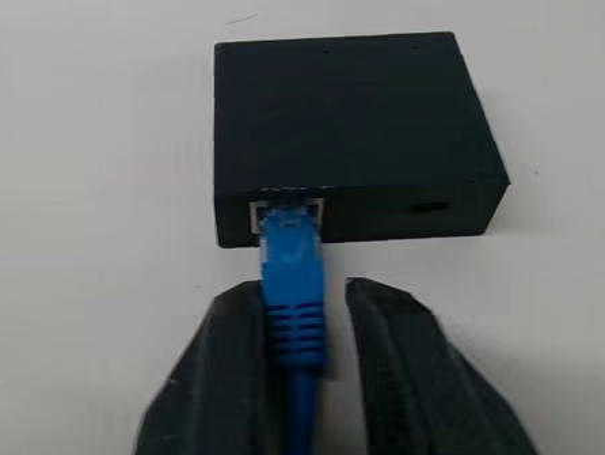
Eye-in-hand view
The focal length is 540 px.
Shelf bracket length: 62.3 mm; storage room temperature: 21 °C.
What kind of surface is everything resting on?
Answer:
A plain, pale surface
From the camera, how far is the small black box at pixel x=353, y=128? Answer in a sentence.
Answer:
The small black box at pixel x=353, y=128 appears at a camera distance of 10.6 cm.
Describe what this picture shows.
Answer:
A blue cable is plugged into the front of a dark box, with two dark gripper fingers on either side of the cable.
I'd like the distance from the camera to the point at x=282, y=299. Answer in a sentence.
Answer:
The depth of the point at x=282, y=299 is 8.7 cm.
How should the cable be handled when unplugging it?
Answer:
Grip it by the plug rather than the cord, press any release clip, and pull it straight out gently.
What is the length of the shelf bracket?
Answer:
The shelf bracket is 62.3 mm long.
